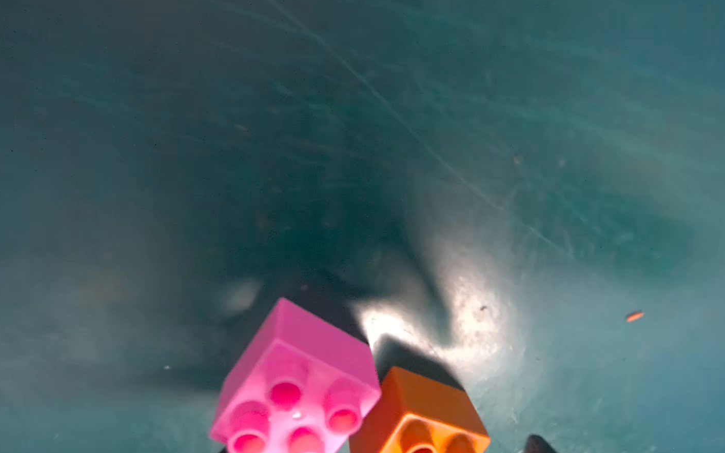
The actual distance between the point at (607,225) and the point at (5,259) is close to 15.5 cm.
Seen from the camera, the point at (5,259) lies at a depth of 8.4 cm.
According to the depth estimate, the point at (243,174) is 8.3 cm from the camera.
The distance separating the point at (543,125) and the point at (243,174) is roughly 7.5 cm.
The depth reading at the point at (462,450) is 9.7 cm.
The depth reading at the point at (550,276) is 10.2 cm.
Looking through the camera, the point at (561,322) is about 10.9 cm away.
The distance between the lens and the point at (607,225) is 9.8 cm.
